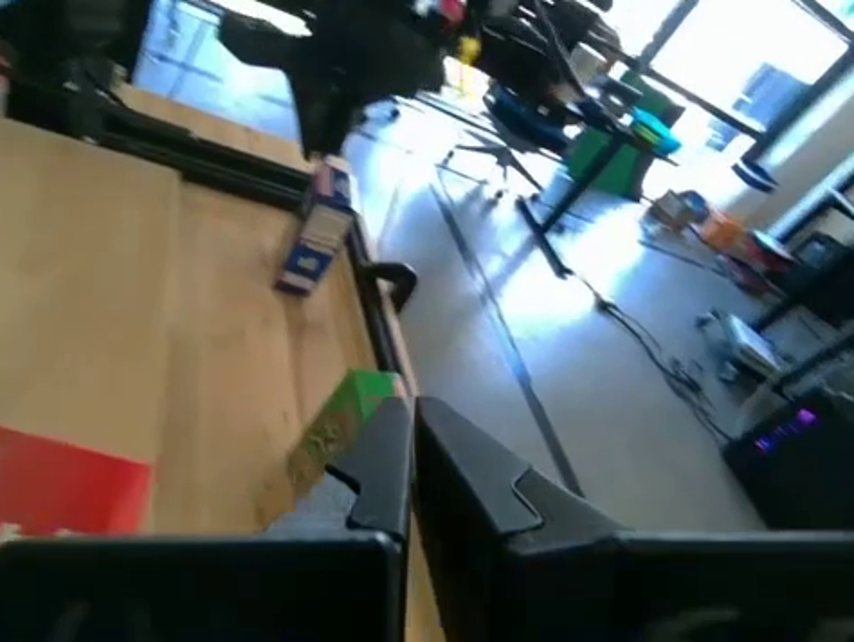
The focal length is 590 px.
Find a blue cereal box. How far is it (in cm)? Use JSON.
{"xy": [330, 202], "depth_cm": 57.2}
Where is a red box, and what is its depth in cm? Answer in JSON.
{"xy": [11, 486], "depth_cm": 11.1}
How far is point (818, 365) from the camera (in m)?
3.114
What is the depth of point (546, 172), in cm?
428.6
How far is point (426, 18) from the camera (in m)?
0.392
